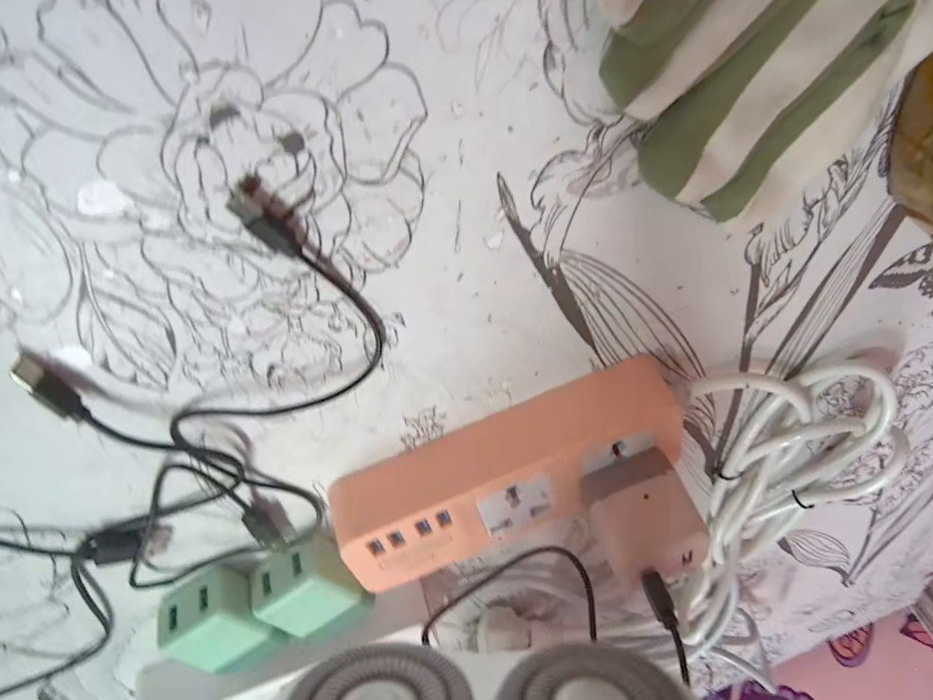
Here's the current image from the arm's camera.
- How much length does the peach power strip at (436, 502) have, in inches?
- Maybe 6.0 inches.
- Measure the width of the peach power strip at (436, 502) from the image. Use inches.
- 2.1 inches or so.
